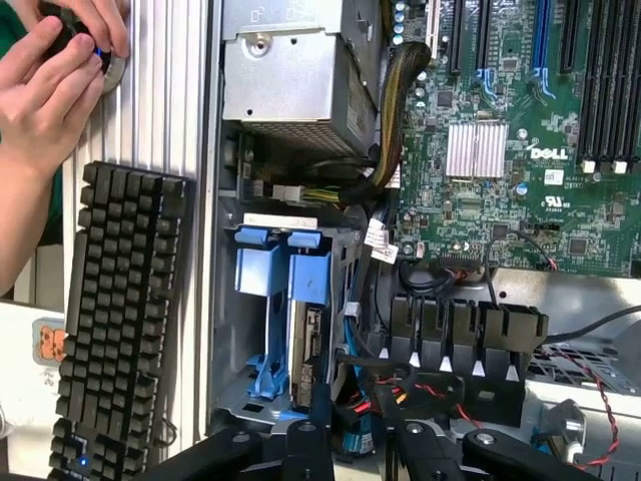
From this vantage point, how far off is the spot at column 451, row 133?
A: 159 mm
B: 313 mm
B
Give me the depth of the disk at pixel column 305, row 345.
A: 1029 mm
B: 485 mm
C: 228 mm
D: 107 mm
C
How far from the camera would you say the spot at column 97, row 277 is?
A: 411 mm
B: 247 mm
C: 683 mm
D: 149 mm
A
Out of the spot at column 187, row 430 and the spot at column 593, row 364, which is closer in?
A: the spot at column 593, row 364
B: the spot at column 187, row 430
A
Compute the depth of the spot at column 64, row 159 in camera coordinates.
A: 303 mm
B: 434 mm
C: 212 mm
B
